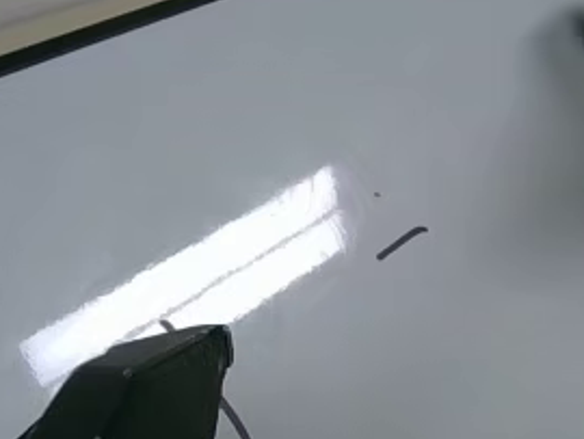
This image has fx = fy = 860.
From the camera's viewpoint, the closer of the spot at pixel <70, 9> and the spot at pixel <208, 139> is the spot at pixel <208, 139>.
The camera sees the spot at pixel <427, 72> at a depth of 261 mm.
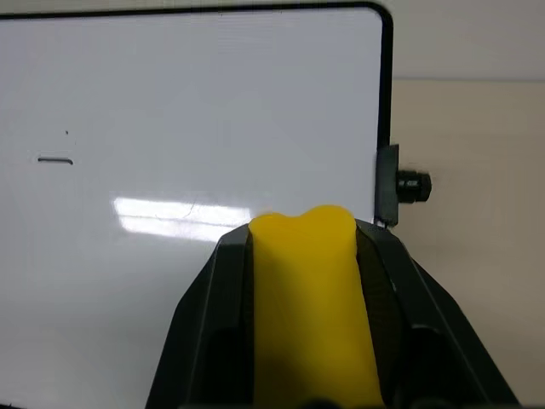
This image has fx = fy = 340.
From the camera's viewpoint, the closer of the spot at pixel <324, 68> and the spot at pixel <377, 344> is the spot at pixel <377, 344>.
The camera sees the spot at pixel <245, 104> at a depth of 158 mm.
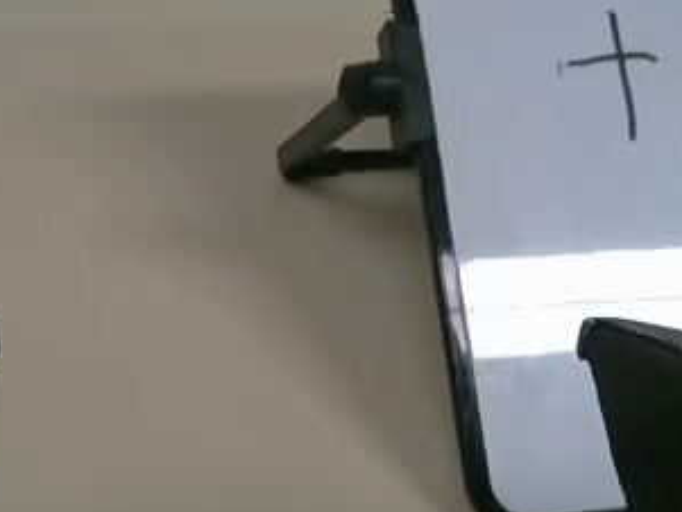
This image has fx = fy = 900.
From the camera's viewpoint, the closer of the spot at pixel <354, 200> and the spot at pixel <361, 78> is the spot at pixel <361, 78>.
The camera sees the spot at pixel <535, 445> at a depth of 208 mm.
